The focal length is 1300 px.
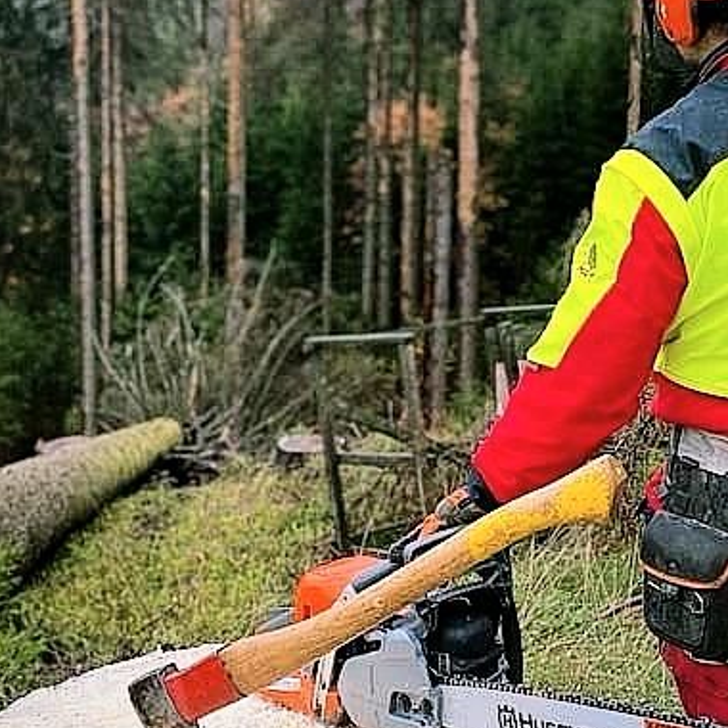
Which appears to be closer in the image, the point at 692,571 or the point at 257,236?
the point at 692,571

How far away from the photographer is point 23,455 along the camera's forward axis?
829 inches

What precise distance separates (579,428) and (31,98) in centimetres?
2326

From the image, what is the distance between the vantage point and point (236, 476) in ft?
28.1

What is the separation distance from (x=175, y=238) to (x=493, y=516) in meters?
22.7

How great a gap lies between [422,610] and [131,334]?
1668cm

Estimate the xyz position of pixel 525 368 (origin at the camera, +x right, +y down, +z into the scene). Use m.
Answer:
(0.26, 0.01, 2.12)

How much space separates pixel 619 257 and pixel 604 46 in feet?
62.3

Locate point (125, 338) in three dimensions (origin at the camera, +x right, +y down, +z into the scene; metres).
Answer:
(-3.41, -0.40, 19.20)

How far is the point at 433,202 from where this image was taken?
17262 millimetres

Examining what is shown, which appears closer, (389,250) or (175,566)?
(175,566)

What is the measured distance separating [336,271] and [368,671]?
19649 millimetres

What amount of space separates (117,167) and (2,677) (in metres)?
15.5

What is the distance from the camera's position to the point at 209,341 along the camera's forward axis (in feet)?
35.4

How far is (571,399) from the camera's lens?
2.05 meters

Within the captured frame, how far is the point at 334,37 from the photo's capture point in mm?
20271

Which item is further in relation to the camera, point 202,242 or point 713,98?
point 202,242

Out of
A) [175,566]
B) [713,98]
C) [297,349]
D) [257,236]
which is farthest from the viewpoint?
[257,236]

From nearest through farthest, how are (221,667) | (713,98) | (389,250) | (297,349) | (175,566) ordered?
(713,98) < (221,667) < (175,566) < (297,349) < (389,250)

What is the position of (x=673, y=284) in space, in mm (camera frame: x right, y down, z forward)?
(482, -123, 2000)

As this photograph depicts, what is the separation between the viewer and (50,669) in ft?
18.6

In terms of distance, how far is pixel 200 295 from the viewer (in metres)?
15.4

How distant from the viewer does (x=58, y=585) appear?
6.87 meters
